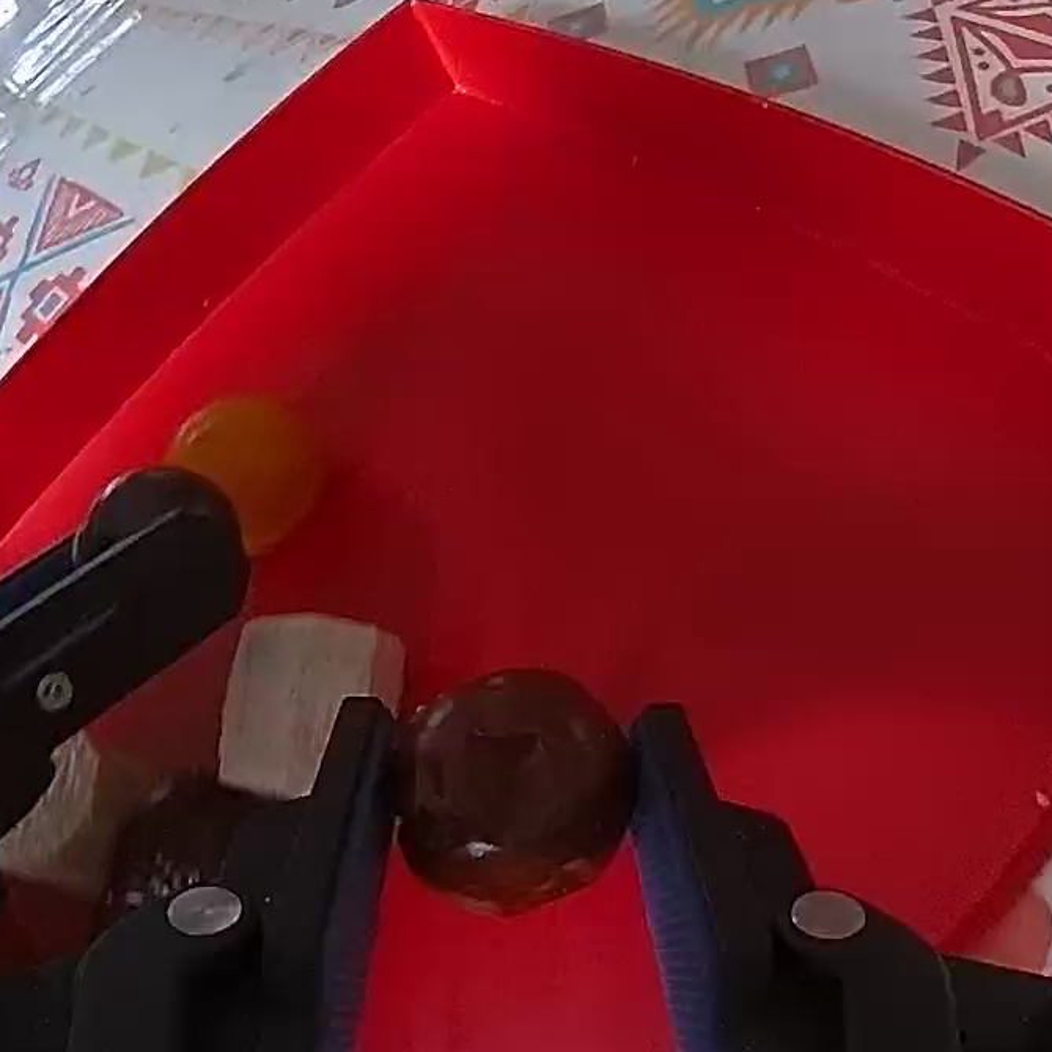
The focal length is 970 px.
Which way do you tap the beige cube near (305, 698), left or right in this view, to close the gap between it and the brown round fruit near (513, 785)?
right
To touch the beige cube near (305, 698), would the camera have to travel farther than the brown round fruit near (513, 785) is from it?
yes
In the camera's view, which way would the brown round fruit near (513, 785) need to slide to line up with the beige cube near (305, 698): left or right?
left
